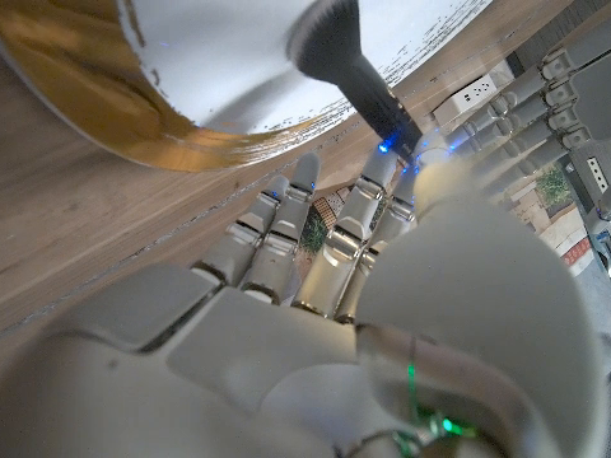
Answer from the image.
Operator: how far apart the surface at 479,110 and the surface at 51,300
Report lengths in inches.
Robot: 17.0 in.
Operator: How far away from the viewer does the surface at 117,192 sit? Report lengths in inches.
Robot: 6.7 in.
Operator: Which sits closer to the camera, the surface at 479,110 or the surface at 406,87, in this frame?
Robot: The surface at 479,110.
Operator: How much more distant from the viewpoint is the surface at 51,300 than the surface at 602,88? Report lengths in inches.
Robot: 2.5 in.
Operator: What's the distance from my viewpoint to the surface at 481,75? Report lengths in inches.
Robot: 25.6 in.
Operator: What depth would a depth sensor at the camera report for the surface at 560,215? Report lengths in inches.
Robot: 29.0 in.
